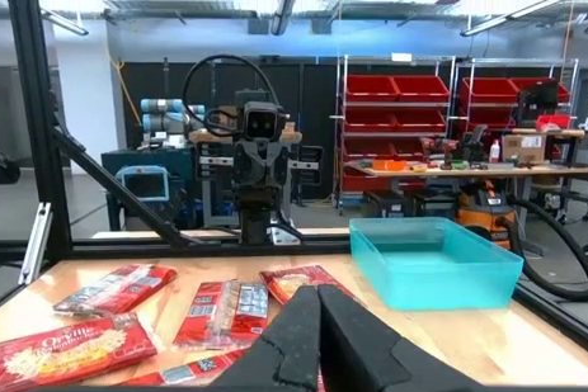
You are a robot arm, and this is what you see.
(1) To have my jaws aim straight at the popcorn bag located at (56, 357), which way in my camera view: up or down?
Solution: As shown by the wrist cam, the gripper reaches the popcorn bag located at (56, 357) in aim by moving down.
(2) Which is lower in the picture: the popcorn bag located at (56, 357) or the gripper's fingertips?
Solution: In the picture, the popcorn bag located at (56, 357) appears lower than the gripper's fingertips.
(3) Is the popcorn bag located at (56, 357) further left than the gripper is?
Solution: Yes
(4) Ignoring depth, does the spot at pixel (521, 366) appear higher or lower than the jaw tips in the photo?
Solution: The spot at pixel (521, 366) is lower in the photo.
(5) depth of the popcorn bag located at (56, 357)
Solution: In this image, the depth of the popcorn bag located at (56, 357) is roughly 41.9 cm.
